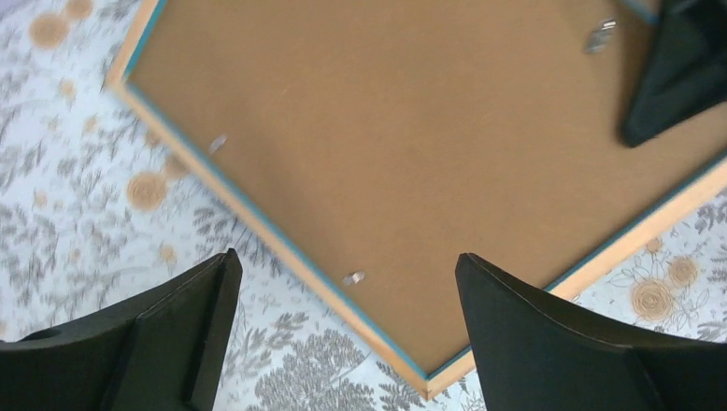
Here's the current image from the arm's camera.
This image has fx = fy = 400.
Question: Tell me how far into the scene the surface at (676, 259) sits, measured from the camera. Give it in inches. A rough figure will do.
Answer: 16in

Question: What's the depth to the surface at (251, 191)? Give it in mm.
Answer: 377mm

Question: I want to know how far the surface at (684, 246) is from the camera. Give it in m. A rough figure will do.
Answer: 0.40m

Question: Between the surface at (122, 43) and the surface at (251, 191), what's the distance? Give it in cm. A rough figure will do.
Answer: 19cm

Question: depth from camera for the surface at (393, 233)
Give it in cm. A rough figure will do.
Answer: 35cm

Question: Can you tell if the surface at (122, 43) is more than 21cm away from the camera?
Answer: Yes

